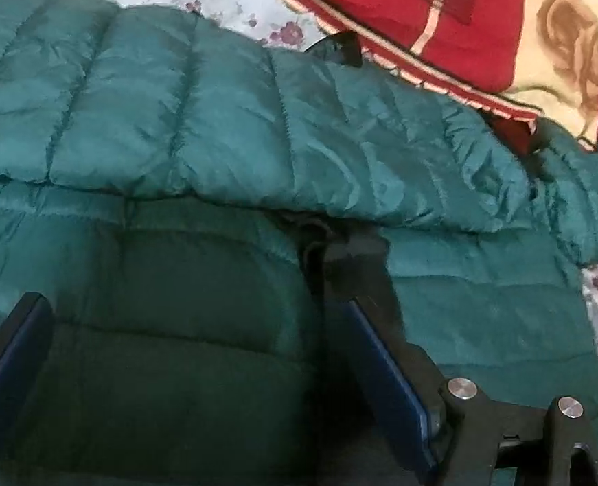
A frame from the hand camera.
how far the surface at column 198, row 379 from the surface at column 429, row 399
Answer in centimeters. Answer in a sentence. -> The straight-line distance between the surface at column 198, row 379 and the surface at column 429, row 399 is 8.0 centimeters.
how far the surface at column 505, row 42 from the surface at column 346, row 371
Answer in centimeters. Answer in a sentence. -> The straight-line distance between the surface at column 505, row 42 and the surface at column 346, row 371 is 46.3 centimeters.
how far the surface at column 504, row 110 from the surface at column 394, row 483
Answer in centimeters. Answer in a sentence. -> The straight-line distance between the surface at column 504, row 110 and the surface at column 394, row 483 is 47.2 centimeters.
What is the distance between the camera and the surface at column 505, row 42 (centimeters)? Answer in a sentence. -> Along the camera's viewing axis, the surface at column 505, row 42 is 43.3 centimeters out.
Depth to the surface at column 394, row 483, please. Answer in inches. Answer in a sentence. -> The camera is separated from the surface at column 394, row 483 by 5.4 inches.
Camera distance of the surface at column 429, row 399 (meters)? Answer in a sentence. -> The camera sees the surface at column 429, row 399 at a depth of 0.081 meters.
